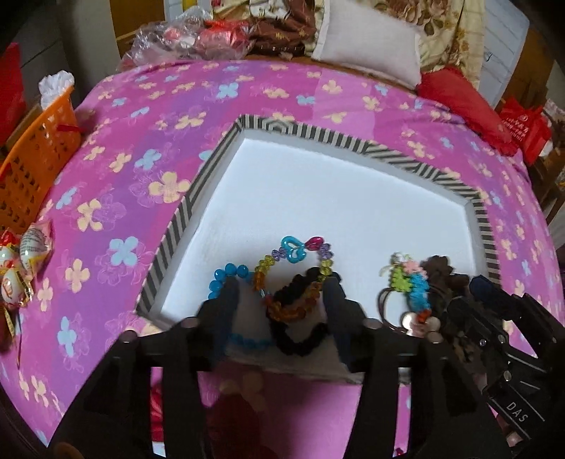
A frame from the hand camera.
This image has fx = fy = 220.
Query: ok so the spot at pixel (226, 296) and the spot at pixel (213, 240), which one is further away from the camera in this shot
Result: the spot at pixel (213, 240)
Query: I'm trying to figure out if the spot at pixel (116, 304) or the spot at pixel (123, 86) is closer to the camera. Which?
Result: the spot at pixel (116, 304)
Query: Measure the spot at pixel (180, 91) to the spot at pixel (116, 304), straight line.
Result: 38.5 cm
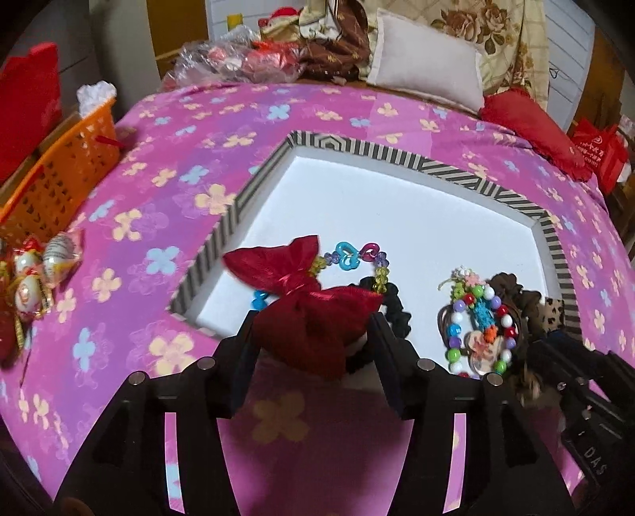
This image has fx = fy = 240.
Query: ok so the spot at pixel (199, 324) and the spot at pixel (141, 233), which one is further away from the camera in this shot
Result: the spot at pixel (141, 233)
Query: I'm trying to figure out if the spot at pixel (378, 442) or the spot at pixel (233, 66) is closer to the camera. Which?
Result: the spot at pixel (378, 442)
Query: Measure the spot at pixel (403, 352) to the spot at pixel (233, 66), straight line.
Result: 85.6 cm
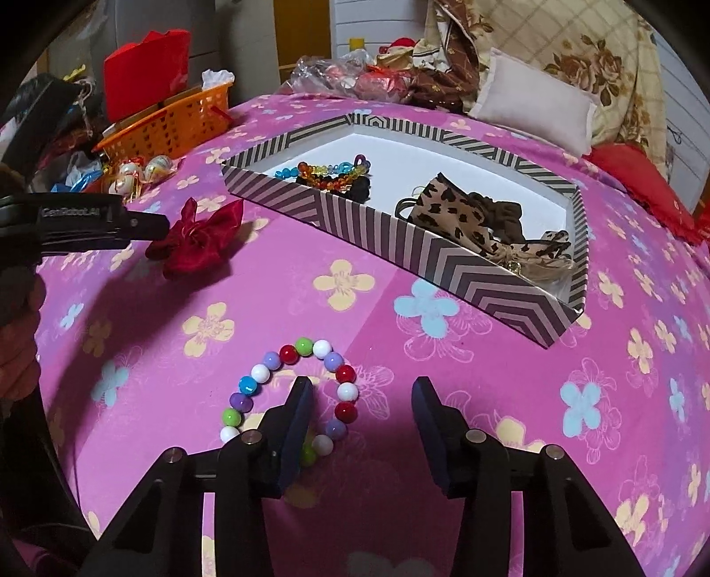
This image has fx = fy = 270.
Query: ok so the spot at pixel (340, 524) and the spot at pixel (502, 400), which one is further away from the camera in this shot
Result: the spot at pixel (502, 400)
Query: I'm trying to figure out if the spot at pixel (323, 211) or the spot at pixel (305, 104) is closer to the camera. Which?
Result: the spot at pixel (323, 211)
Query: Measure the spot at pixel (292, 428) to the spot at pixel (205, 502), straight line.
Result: 7.3 cm
